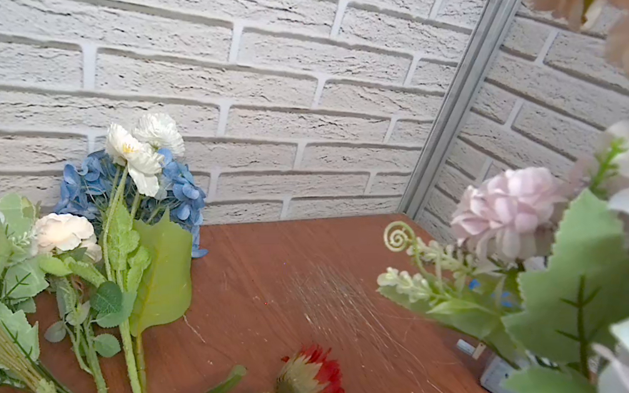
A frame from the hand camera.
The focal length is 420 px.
What's the additional depth of the point at (348, 7) compared with the point at (313, 328) in cm?
Answer: 12.1 centimetres.
Tell me how far into the scene the small red bloom at (312, 392) sits, measured from the camera. Answer in cm.
Answer: 33.5 centimetres.
How far does the camera sit from the point at (40, 12) in cm?
Answer: 41.0 centimetres.
Give me the direct distance from the point at (197, 32) to the small red bloom at (312, 392). Answer in cm.
Answer: 39.8 centimetres.
